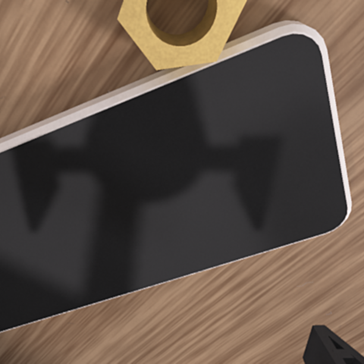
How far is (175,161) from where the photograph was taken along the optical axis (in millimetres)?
114

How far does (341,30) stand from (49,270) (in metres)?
0.119

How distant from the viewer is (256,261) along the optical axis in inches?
5.91

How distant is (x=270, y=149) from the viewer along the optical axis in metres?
0.114

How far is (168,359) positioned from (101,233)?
0.090 metres

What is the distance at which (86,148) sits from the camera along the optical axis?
0.109 metres

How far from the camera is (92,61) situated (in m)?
0.103

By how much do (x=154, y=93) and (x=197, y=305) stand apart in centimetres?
9.8

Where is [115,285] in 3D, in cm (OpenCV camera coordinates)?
(-2.5, 3.9, 14.0)

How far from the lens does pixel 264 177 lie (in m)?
0.120

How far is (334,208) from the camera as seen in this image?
0.128 m

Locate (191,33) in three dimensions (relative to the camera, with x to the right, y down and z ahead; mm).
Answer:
(2, -38, 99)

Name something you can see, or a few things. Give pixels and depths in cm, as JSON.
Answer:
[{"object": "phone", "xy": [129, 187], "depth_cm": 11.7}, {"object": "nut", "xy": [185, 44], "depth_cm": 9.2}]

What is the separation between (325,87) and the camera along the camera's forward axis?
0.346ft
